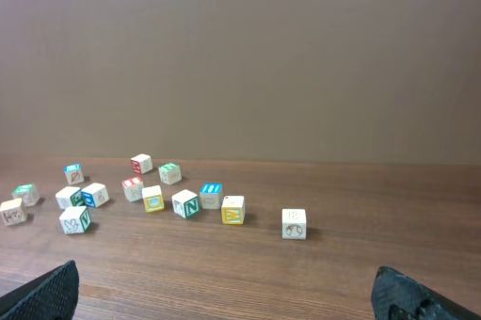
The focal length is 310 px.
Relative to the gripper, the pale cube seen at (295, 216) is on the right.
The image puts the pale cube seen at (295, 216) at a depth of 0.398 metres.
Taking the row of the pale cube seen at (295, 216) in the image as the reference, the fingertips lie below it.
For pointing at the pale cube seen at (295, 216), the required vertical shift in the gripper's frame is down.
